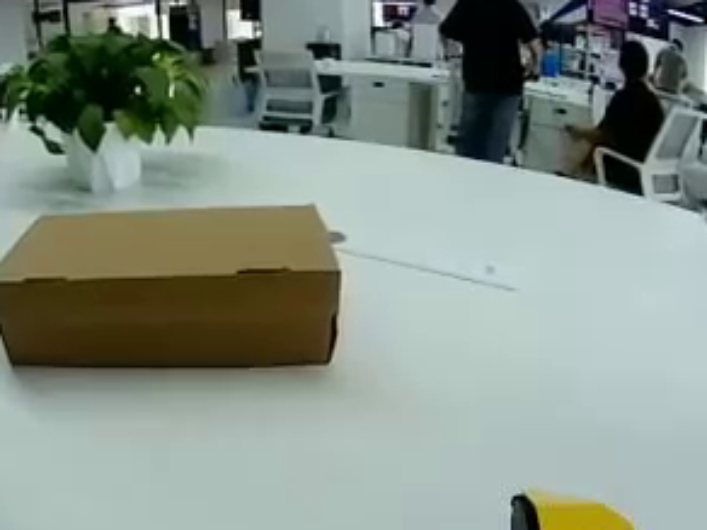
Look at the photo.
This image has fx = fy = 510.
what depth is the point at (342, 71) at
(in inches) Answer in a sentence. The point at (342, 71) has a depth from the camera of 127.7 in.
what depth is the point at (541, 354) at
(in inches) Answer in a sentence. The point at (541, 354) has a depth from the camera of 18.5 in.
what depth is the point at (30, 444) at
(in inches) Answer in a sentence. The point at (30, 444) has a depth from the camera of 11.9 in.
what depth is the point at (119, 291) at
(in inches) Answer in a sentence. The point at (119, 291) has a depth from the camera of 14.4 in.
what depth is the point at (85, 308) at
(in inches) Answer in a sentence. The point at (85, 308) has a depth from the camera of 14.4 in.
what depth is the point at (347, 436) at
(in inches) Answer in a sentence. The point at (347, 436) has a depth from the camera of 14.1 in.
